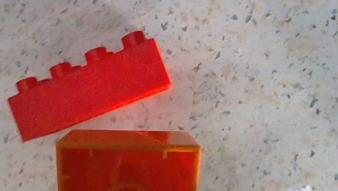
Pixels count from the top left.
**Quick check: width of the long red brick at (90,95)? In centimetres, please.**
2.1

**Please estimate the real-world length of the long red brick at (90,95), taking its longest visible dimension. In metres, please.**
0.062

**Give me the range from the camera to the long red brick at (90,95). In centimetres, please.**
12.9

